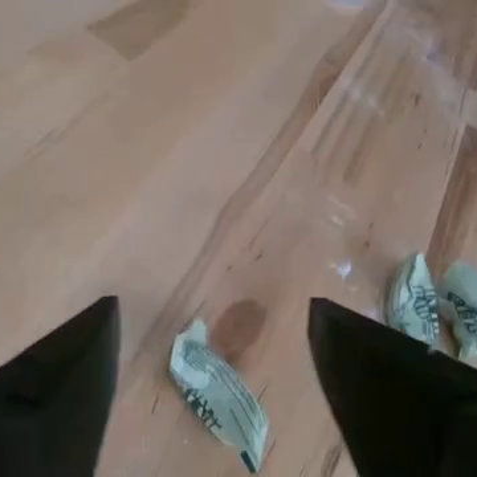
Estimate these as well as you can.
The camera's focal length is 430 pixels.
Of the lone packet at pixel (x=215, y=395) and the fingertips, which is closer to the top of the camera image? The fingertips
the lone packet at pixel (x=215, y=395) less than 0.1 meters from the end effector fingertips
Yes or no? Yes
